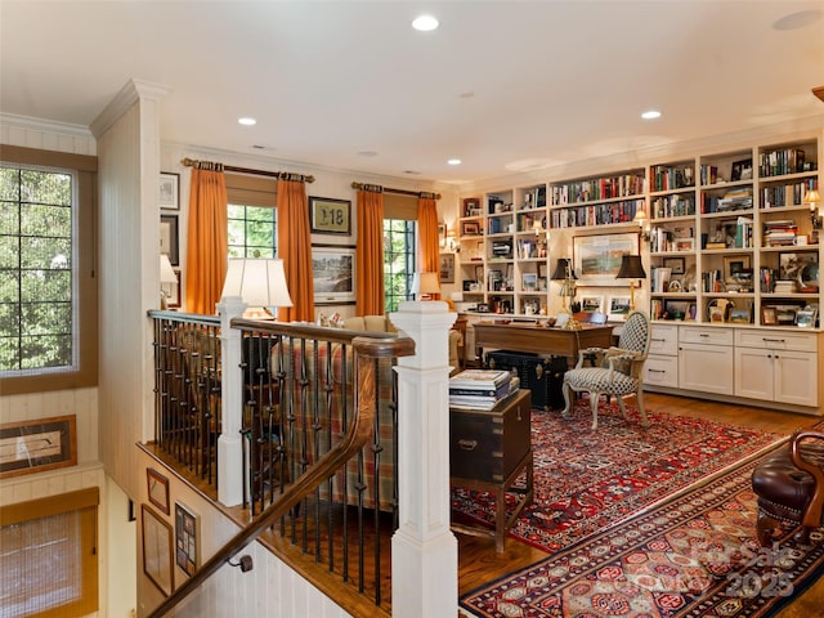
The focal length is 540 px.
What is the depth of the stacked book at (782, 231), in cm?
541.6
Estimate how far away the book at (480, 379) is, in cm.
273.4
